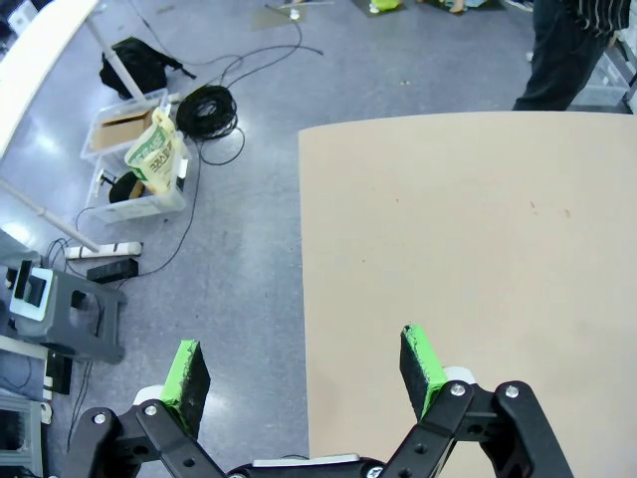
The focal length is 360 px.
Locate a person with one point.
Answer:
[572, 50]

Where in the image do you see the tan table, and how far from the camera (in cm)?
[478,249], 42.2 cm

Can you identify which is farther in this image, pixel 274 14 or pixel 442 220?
pixel 274 14

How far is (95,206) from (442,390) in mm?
1917

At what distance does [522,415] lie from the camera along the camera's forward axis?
78 mm

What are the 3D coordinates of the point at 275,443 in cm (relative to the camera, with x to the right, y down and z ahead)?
(-15.2, 70.7, 113.9)

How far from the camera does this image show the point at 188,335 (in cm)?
134.6

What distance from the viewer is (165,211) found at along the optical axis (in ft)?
5.213

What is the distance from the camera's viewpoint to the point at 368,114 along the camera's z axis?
63.52 inches

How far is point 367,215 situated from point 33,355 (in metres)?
1.808

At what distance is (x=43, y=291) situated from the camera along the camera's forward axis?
1090mm

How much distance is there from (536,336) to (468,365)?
0.313 ft

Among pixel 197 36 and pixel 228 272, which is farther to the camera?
pixel 197 36

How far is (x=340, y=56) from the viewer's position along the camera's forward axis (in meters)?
1.808

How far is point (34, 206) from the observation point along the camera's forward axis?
113.7 centimetres

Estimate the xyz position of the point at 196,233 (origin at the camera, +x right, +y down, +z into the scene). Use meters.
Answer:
(-0.532, -0.046, 1.521)

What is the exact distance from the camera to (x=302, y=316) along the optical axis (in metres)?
1.302

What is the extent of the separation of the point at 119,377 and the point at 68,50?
10.897 ft
